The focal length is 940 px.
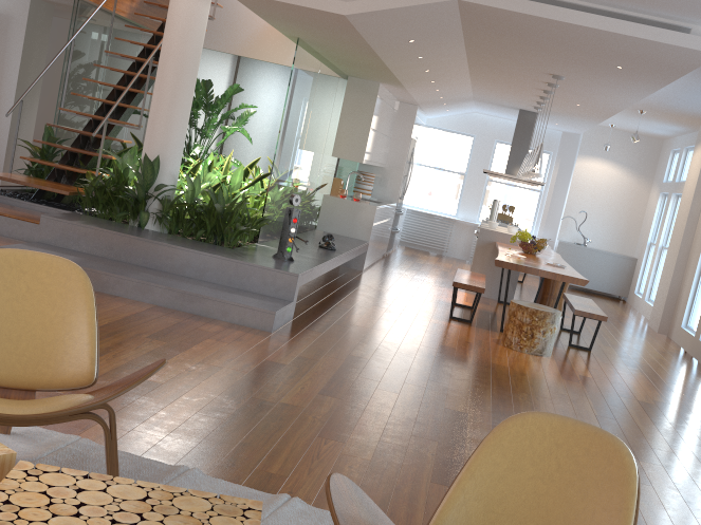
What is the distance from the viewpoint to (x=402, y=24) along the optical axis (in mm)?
7131

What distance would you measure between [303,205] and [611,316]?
4719 millimetres

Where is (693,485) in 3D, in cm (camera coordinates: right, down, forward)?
(187, 122, 499)

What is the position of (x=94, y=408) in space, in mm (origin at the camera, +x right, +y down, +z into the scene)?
(-835, 478, 3100)

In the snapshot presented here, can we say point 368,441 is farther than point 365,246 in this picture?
No

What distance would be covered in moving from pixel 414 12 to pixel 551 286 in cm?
534

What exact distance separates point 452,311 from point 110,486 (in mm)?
7268

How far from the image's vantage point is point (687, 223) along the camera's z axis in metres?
11.6

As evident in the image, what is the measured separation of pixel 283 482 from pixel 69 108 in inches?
280

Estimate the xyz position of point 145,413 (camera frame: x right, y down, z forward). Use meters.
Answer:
(-0.93, 0.69, 4.30)

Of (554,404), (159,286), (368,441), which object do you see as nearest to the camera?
(368,441)

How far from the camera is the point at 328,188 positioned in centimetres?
1184

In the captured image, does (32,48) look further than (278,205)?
Yes

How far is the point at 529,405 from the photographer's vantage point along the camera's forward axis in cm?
611

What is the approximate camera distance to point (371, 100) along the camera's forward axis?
1137cm

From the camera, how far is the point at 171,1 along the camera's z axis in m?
7.90

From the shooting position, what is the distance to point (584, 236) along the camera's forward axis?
1538 centimetres

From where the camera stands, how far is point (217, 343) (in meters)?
5.99

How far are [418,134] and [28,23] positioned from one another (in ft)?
19.7

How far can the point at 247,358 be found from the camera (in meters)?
5.76

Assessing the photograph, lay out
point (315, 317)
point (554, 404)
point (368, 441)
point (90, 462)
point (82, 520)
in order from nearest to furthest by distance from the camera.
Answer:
point (82, 520) → point (90, 462) → point (368, 441) → point (554, 404) → point (315, 317)

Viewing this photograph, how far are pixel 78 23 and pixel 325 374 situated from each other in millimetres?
5630
